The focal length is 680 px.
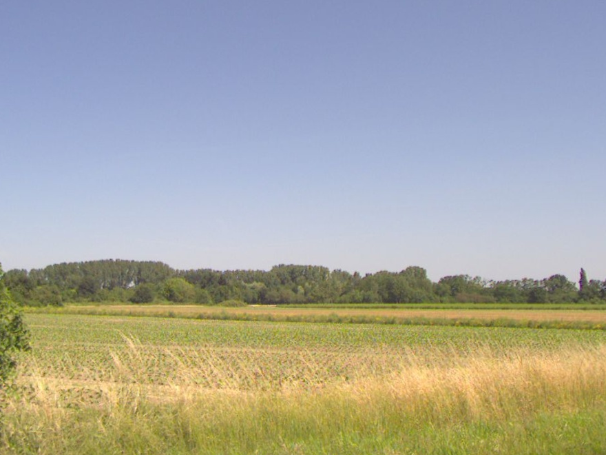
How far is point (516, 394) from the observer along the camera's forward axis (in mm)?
10026

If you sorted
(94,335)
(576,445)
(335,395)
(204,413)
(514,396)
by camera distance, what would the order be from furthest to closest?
1. (94,335)
2. (514,396)
3. (335,395)
4. (576,445)
5. (204,413)

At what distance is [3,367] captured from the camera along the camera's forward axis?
588 centimetres

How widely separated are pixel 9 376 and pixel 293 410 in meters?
3.16

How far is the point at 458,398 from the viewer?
8.96 m

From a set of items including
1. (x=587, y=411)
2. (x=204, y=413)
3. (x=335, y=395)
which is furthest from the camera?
(x=587, y=411)

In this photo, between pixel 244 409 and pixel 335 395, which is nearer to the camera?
pixel 244 409

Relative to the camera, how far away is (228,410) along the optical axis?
23.8 feet

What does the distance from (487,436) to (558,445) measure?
2.98ft

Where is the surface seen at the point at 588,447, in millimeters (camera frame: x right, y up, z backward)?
(3030, -2275, -7571)

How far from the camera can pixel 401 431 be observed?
7.80m

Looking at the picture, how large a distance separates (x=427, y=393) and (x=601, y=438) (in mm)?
1985

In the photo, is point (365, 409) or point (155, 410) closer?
point (155, 410)

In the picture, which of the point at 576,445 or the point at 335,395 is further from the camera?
the point at 335,395

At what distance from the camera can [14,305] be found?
5657 mm

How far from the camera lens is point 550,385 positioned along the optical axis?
10246 mm

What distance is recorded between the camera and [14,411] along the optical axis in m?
6.67

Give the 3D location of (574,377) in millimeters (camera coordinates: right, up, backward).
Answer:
(4029, -2183, -10669)

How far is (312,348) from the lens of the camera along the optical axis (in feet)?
122

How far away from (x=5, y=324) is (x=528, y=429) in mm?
5470

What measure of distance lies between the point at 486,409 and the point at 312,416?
9.26ft

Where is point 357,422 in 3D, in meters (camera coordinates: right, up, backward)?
(0.64, -2.23, -8.06)

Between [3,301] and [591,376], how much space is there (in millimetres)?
8715
